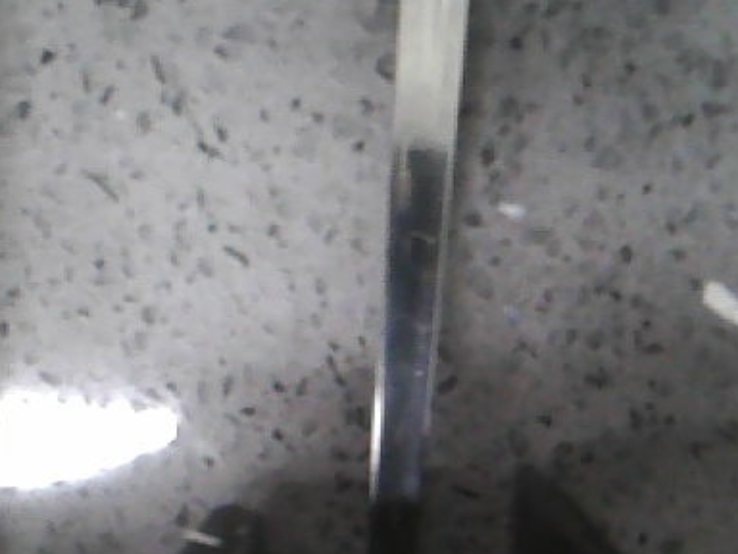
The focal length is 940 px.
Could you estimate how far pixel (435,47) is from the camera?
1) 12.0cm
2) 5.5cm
1
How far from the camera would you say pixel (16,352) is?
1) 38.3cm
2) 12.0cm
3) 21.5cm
2
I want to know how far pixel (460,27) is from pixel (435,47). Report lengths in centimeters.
0.4cm.
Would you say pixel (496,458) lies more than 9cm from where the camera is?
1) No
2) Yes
2
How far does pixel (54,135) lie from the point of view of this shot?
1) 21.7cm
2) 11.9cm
2
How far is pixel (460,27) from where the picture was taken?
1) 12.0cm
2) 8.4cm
1
